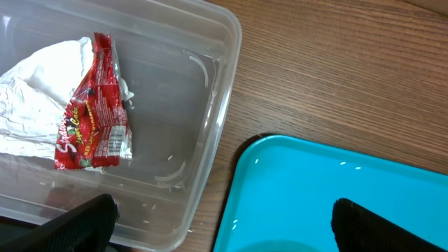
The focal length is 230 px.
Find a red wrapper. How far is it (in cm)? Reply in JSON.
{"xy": [94, 136], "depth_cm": 22.4}
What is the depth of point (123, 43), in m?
0.258
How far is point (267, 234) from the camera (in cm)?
27.4
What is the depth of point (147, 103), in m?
0.262
